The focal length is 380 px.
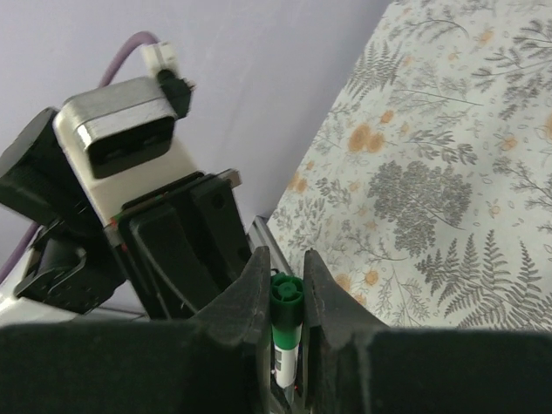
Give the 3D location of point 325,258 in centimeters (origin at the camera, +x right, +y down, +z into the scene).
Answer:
(7.1, 7.3, 53.5)

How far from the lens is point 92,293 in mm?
301

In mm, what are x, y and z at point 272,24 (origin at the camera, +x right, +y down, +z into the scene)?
(-5, -292, 608)

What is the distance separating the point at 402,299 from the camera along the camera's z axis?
39.9 centimetres

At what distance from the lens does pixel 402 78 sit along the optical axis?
1.672 feet

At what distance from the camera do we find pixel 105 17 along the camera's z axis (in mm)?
544

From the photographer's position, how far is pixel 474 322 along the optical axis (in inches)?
12.75

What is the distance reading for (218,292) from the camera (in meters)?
0.201

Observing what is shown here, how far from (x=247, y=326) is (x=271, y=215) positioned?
640 millimetres

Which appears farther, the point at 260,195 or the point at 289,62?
the point at 260,195

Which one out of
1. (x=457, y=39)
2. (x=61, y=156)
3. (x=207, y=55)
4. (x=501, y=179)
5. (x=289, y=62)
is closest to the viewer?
(x=61, y=156)

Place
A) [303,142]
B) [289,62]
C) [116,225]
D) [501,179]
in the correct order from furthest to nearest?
[303,142]
[289,62]
[501,179]
[116,225]

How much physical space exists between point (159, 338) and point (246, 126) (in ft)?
2.160

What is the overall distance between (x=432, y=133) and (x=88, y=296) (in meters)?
0.389

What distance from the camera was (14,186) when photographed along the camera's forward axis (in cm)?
22.7

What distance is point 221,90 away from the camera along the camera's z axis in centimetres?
63.4

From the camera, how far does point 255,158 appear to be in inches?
27.85

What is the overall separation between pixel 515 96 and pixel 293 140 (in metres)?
0.408

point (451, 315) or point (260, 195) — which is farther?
point (260, 195)

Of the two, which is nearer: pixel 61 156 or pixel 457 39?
pixel 61 156

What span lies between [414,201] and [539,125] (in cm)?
14.2

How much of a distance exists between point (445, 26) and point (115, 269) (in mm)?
470

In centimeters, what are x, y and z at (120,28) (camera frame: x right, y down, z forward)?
(-22.4, -25.8, 55.5)
